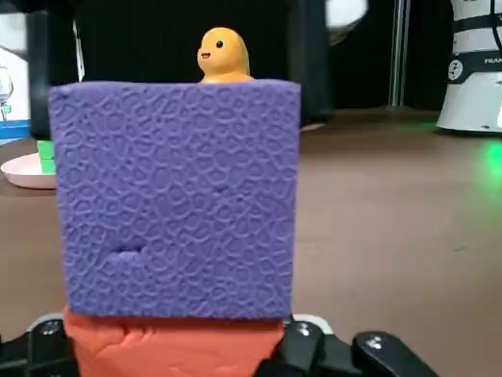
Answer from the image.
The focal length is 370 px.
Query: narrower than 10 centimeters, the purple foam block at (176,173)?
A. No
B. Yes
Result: B
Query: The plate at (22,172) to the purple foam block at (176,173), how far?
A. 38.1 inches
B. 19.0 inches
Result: B
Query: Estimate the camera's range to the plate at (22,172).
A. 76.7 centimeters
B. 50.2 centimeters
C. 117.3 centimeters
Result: B
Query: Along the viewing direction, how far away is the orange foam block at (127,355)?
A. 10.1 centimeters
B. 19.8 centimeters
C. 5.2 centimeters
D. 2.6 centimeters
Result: A
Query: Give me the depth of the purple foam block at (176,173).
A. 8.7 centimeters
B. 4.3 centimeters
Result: A
